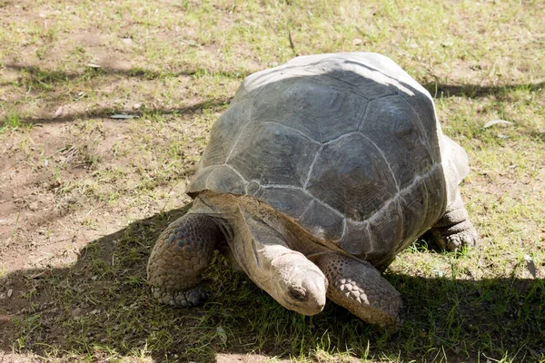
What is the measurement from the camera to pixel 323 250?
11.6 ft

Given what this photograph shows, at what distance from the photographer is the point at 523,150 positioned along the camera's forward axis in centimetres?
538

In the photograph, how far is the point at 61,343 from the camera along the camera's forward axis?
11.7ft

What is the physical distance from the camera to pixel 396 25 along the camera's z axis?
22.7 ft

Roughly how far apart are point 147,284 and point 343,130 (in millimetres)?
1638

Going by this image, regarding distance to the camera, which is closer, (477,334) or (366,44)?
(477,334)

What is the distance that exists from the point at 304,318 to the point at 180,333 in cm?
75

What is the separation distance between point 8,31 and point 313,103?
417 centimetres

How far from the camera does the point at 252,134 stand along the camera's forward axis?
11.9 feet

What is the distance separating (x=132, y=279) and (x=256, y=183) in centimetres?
121

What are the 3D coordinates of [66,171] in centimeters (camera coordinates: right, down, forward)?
(-166, -8, 490)

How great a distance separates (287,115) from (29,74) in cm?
332

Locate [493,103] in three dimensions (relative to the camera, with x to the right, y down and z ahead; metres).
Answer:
(2.14, -0.75, 5.87)

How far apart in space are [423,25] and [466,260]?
352 cm

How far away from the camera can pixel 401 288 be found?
4012 millimetres

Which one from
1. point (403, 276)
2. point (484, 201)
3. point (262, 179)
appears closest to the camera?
point (262, 179)

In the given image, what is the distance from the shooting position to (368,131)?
364 cm

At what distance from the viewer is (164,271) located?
367cm

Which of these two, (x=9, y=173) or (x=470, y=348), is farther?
(x=9, y=173)

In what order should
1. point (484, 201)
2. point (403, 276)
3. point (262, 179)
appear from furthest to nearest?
point (484, 201) > point (403, 276) > point (262, 179)

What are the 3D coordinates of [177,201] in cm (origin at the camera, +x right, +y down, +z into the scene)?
(-74, 15, 474)

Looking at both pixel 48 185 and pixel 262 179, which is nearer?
pixel 262 179

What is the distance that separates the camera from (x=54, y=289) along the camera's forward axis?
13.0 ft
